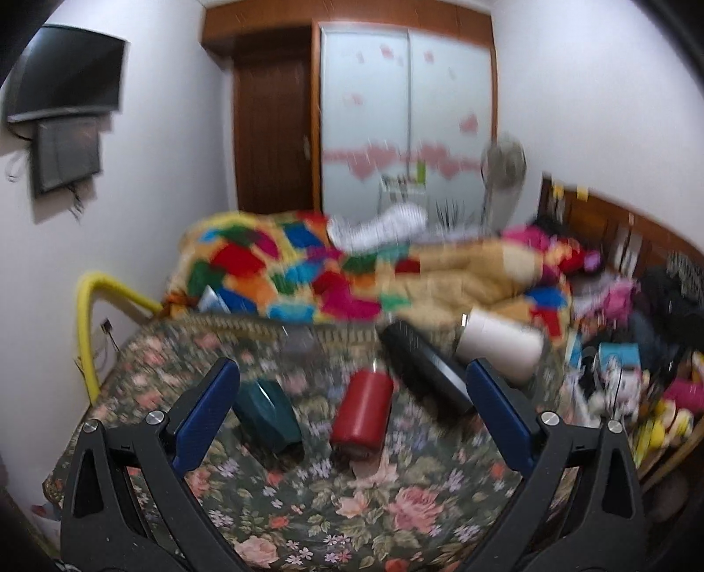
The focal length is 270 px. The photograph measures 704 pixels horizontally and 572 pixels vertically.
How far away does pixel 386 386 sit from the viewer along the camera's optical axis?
319 millimetres

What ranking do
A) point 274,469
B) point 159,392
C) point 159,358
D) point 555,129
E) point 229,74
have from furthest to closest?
point 229,74 > point 555,129 > point 159,358 > point 159,392 > point 274,469

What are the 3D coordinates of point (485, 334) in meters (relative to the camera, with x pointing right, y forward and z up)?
(0.194, 0.358, -0.074)

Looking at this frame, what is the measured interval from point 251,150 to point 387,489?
9.477ft

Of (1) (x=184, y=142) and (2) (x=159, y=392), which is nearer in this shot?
(2) (x=159, y=392)

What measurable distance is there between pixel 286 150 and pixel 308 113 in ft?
1.439

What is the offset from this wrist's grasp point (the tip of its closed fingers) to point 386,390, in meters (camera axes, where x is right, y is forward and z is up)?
(0.043, 0.185, -0.097)

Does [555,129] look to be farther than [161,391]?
Yes

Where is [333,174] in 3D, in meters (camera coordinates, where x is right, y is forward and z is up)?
(-0.155, 2.039, 0.871)

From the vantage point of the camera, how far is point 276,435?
0.255 metres

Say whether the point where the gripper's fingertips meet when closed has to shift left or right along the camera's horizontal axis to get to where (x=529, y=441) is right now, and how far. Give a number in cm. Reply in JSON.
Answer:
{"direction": "right", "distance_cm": 5.5}

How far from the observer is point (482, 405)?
0.094 meters

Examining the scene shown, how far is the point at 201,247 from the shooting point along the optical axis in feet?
2.518

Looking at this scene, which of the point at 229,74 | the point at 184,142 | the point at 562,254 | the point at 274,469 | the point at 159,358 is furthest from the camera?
the point at 229,74

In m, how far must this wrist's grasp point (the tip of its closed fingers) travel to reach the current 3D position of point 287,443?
0.198

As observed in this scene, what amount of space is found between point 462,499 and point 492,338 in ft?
0.749

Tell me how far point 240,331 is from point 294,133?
2.416m

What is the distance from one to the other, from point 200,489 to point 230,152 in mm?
2897

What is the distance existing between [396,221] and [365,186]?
45.41 inches

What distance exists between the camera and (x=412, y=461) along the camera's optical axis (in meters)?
0.269

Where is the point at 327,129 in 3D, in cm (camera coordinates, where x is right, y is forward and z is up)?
(-19.6, 186.6, 120.5)

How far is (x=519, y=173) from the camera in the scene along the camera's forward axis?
5.114 feet

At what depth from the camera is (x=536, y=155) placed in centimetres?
141.7

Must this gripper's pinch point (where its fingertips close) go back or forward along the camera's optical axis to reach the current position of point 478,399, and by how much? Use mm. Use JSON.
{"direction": "back", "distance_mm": 33}

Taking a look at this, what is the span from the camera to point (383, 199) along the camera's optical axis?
1836 millimetres

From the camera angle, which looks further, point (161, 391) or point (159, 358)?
point (159, 358)

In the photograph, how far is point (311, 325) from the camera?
0.616m
